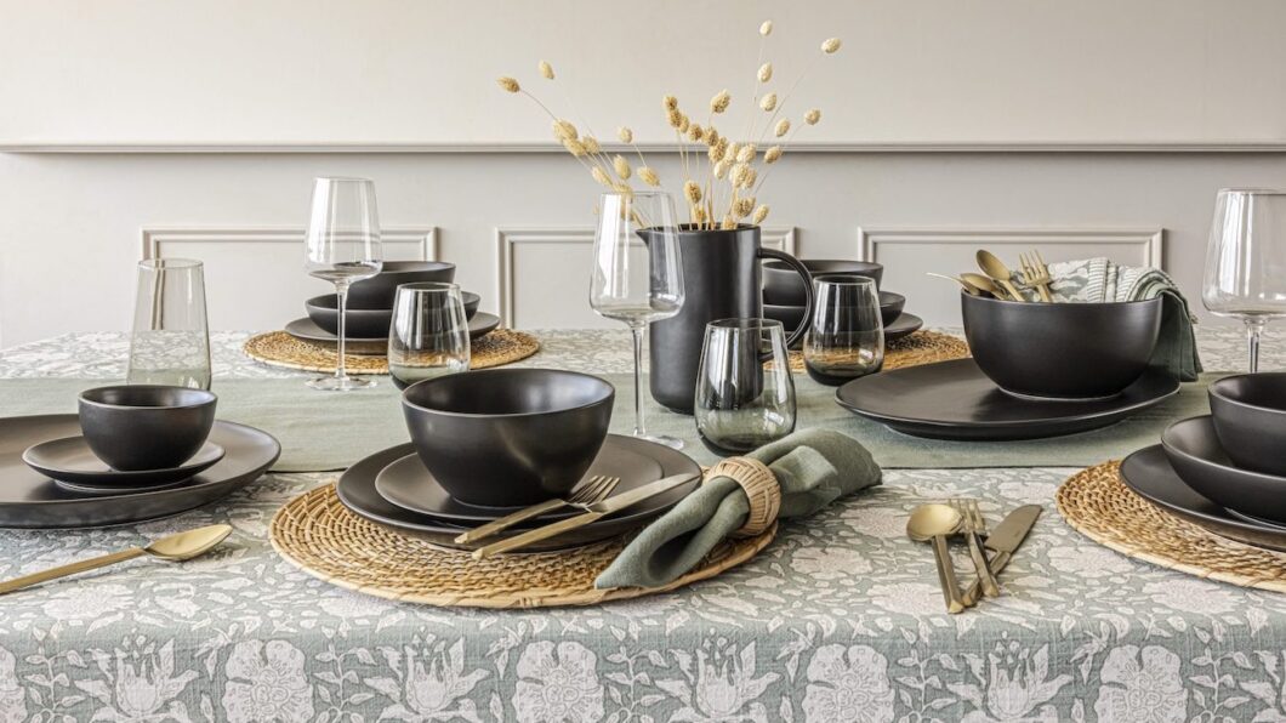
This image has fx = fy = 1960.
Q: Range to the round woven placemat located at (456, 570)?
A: Around 142 centimeters
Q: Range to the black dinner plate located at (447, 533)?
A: Around 142 centimeters
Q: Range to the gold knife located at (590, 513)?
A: Around 144 centimeters
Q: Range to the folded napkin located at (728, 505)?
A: Around 144 centimeters
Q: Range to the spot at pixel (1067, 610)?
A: Around 134 centimeters
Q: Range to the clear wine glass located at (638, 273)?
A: Around 179 centimeters
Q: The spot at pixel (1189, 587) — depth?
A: Around 138 centimeters
